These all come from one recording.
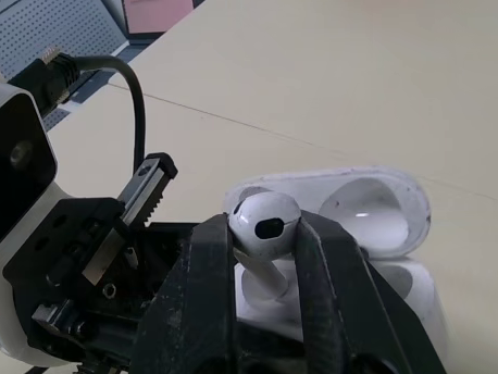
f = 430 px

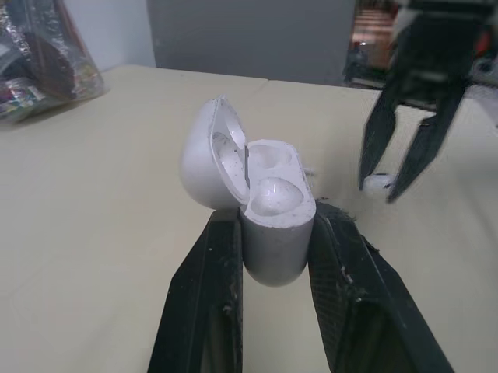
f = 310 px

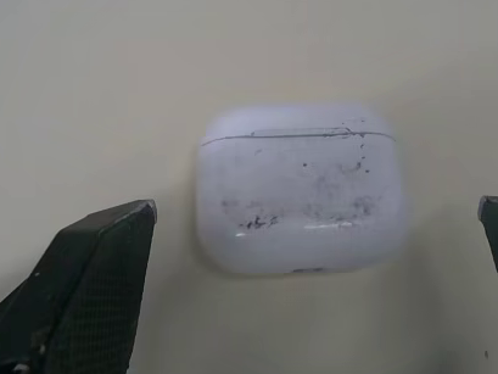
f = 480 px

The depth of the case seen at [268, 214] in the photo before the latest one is 8.0 cm.
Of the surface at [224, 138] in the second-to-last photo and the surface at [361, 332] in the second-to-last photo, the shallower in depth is the surface at [361, 332] in the second-to-last photo.
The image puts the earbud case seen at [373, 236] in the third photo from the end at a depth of 10.4 cm.
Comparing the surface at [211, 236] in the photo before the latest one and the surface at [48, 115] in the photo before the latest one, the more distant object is the surface at [48, 115] in the photo before the latest one.
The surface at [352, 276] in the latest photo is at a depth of 11.0 cm.
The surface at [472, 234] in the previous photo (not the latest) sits 23.7 cm from the camera.
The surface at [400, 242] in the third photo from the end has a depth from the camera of 10.0 cm.
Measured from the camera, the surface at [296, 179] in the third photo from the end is 10.7 cm away.
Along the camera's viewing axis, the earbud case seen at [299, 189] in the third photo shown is 10.3 cm out.
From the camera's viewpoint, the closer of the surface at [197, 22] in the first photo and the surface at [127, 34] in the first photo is the surface at [197, 22] in the first photo.
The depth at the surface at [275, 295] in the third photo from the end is 10.5 cm.
